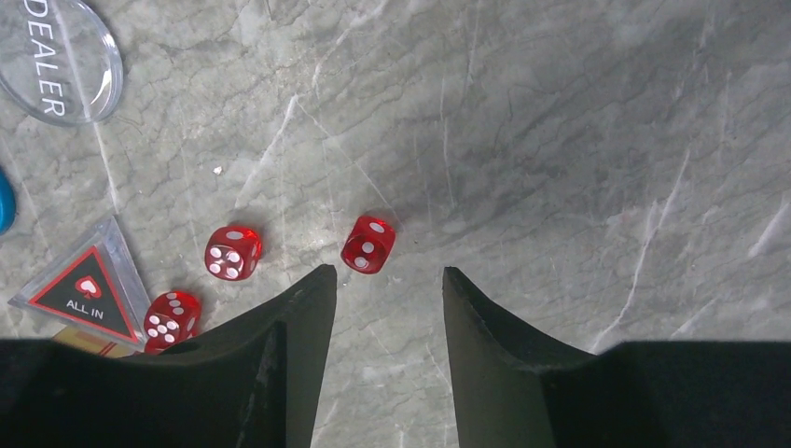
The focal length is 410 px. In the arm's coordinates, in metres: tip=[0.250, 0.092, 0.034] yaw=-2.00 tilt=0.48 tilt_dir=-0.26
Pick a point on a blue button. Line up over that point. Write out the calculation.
Blue button: pixel (6, 193)
Spot straight below the gripper: (392, 253)
Offset right in the image ≈ -0.170 m
Offset up in the image ≈ 0.020 m
Image right, in the arm's axes = (cos(yaw), sin(yaw)) = (cos(-2.00), sin(-2.00)) = (-0.416, -0.909)
Image up, in the arm's axes = (-sin(yaw), cos(yaw)) = (0.909, -0.416)
Move = offset right × image right + offset up × image up = -0.170 × (-0.416, -0.909) + 0.020 × (0.909, -0.416) = (0.089, 0.146) m
New position = tip + move = (0.250, 0.092) + (0.089, 0.146) = (0.339, 0.238) m
Distance to move = √(0.089² + 0.146²) = 0.171 m
Lined up before moving (within 0.02 m)? 0.171 ≥ 0.02, so no
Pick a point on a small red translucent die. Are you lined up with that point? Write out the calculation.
Small red translucent die: pixel (234, 247)
Spot straight below the gripper: (392, 253)
Offset right in the image ≈ -0.064 m
Offset up in the image ≈ 0.003 m
Image right, in the arm's axes = (cos(yaw), sin(yaw)) = (cos(-2.00), sin(-2.00)) = (-0.416, -0.909)
Image up, in the arm's axes = (-sin(yaw), cos(yaw)) = (0.909, -0.416)
Move = offset right × image right + offset up × image up = -0.064 × (-0.416, -0.909) + 0.003 × (0.909, -0.416) = (0.029, 0.057) m
New position = tip + move = (0.250, 0.092) + (0.029, 0.057) = (0.279, 0.149) m
Distance to move = √(0.029² + 0.057²) = 0.064 m
Lined up (within 0.02 m)? 0.064 ≥ 0.02, so no
